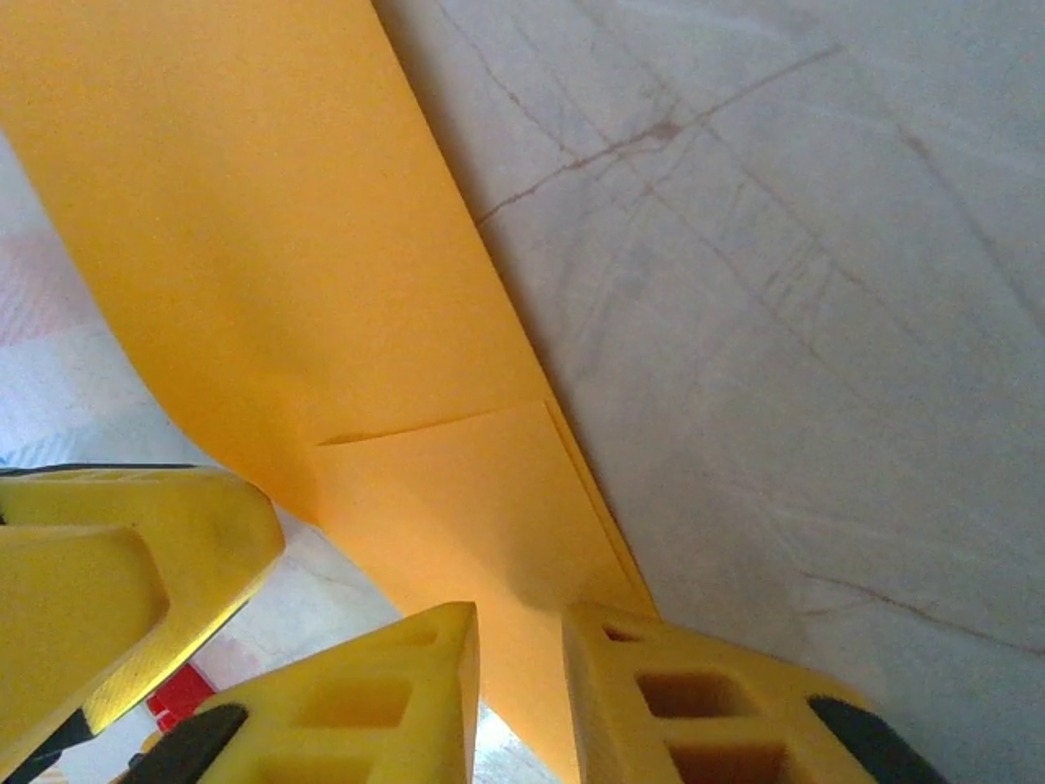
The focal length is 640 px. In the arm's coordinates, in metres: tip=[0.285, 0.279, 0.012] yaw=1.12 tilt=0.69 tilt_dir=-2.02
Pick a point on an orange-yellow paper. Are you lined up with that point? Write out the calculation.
Orange-yellow paper: pixel (231, 155)
Spot straight below the gripper: (541, 620)
Offset right in the picture ≈ -0.060 m
Offset up in the picture ≈ 0.063 m
Picture right, in the arm's axes = (cos(yaw), sin(yaw)) = (cos(1.12), sin(1.12)) = (0.436, 0.900)
Picture up, in the arm's axes = (-sin(yaw), cos(yaw)) = (-0.900, 0.436)
Move = offset right * picture right + offset up * picture up = -0.060 * (0.436, 0.900) + 0.063 * (-0.900, 0.436) = (-0.083, -0.027) m
Target = tip + move = (0.285, 0.279) + (-0.083, -0.027) = (0.202, 0.252) m
Distance to move = sqrt((-0.083)^2 + (-0.027)^2) = 0.087 m
Lined up (within 0.02 m)? 0.087 >= 0.02, so no
